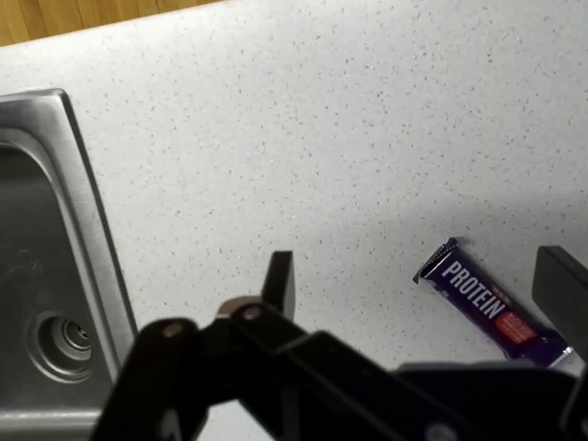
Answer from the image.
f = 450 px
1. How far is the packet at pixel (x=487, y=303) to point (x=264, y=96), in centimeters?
The distance is about 25.2 cm.
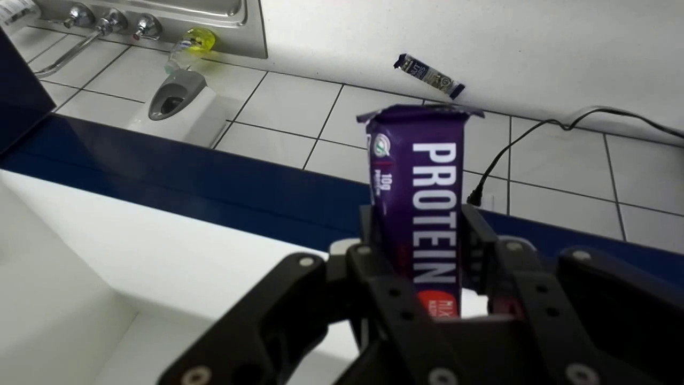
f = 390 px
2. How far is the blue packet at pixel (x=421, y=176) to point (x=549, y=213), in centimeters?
The distance is about 71.4 cm.
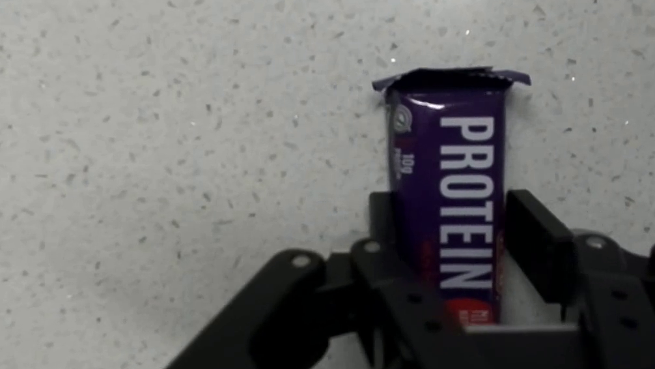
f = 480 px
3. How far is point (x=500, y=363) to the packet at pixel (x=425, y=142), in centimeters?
The distance is about 7.4 cm.
